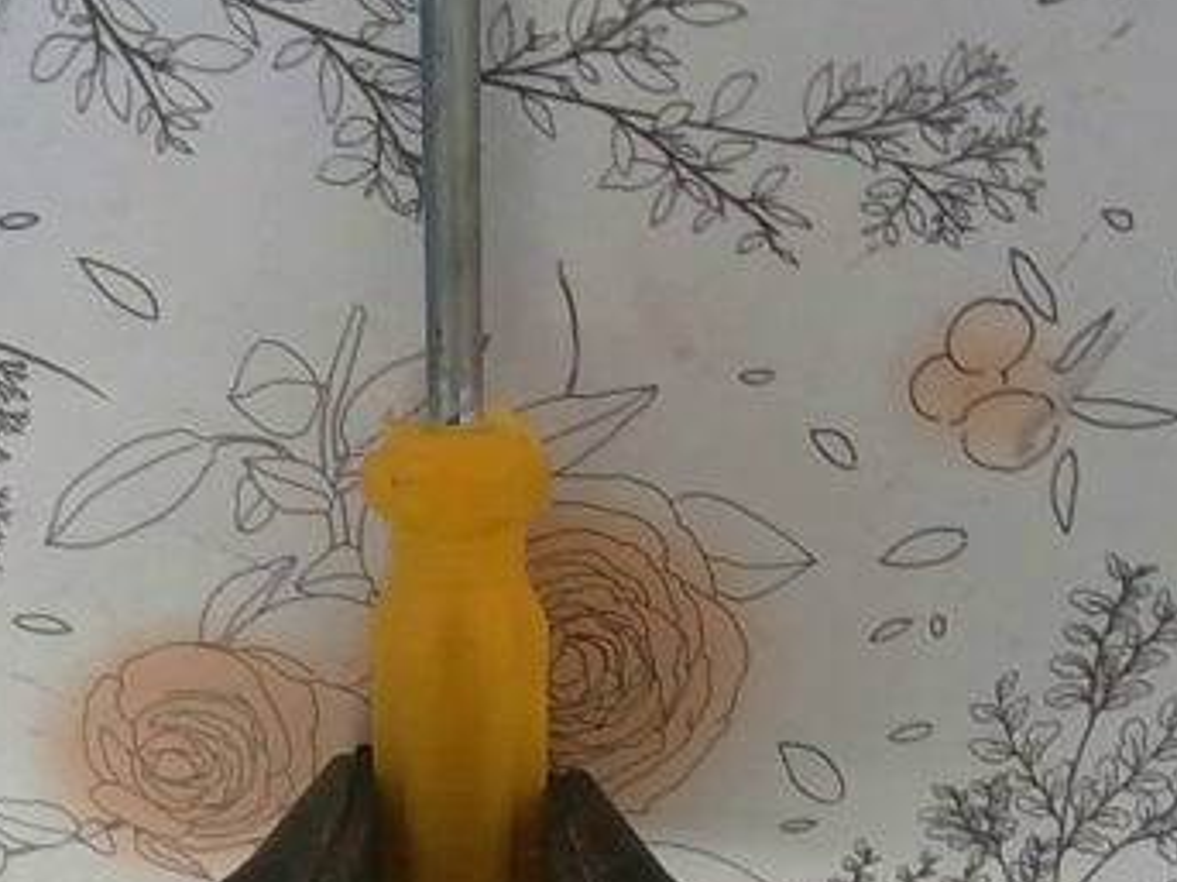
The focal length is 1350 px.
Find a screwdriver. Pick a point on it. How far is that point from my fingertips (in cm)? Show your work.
Where the fingertips would meet: pixel (464, 799), depth ~ 14.9 cm
Screwdriver: pixel (461, 468), depth ~ 12.3 cm
Forward = object depth - fingertip depth = 12.3 - 14.9 = -2.6 cm
Right of the fingertips ~ 0.0 cm
Down from the fingertips ~ -3.3 cm
Distance = sqrt(forward**2 + right**2 + down**2) = sqrt((-2.6)**2 + 0.0**2 + (-3.3)**2) = 4.2 cm
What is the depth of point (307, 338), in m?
0.132
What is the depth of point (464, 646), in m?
0.128
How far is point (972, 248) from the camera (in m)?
0.127
